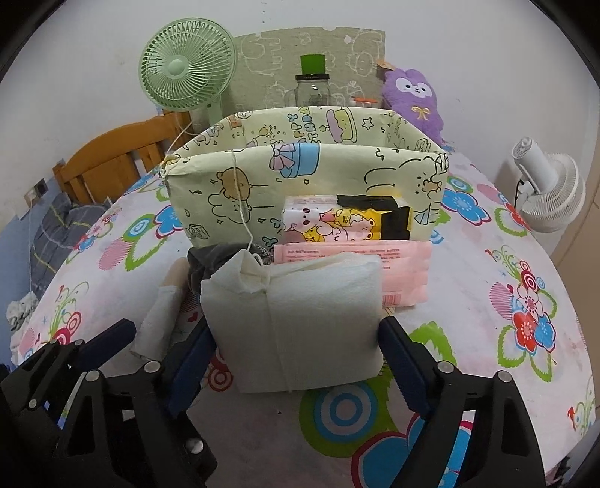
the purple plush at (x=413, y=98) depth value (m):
0.369
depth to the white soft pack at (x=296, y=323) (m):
0.097
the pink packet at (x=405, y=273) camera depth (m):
0.120
